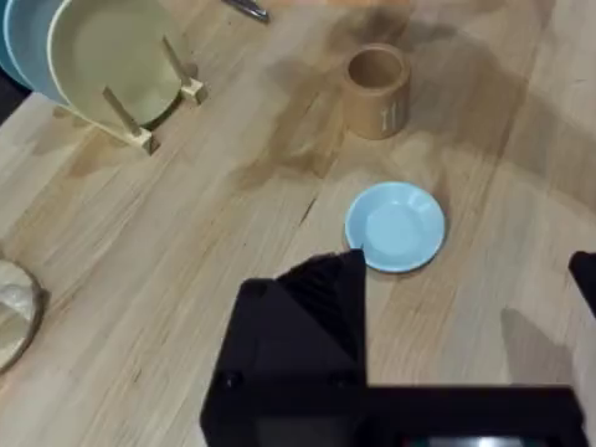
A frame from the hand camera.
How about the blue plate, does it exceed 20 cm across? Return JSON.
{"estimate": false}
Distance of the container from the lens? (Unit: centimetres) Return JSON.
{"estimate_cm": 35.9}
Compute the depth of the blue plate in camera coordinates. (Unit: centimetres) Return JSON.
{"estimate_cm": 36.5}
